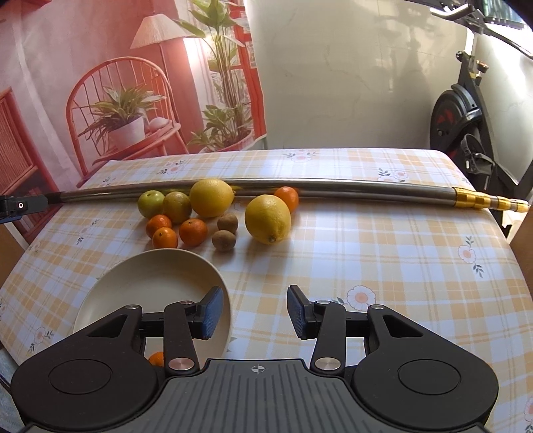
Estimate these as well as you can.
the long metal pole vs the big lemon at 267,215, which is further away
My answer is the long metal pole.

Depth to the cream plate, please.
I'd estimate 0.29 metres.

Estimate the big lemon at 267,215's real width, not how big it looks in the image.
Just about 0.05 metres.

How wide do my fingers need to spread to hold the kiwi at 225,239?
That'd be about 0.03 metres.

